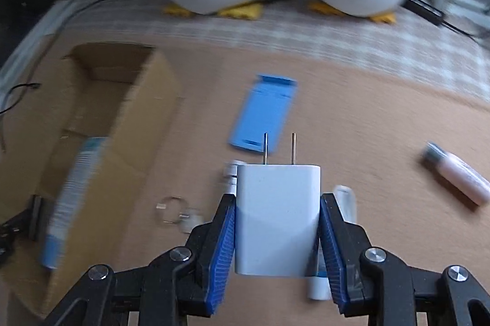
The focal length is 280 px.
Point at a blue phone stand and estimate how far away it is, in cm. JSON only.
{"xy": [264, 116], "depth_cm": 24.4}
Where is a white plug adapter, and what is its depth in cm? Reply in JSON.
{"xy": [275, 214], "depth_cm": 10.0}
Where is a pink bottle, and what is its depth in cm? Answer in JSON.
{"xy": [459, 174], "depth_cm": 18.0}
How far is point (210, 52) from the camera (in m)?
0.302
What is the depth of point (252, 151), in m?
0.231
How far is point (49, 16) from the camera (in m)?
0.441
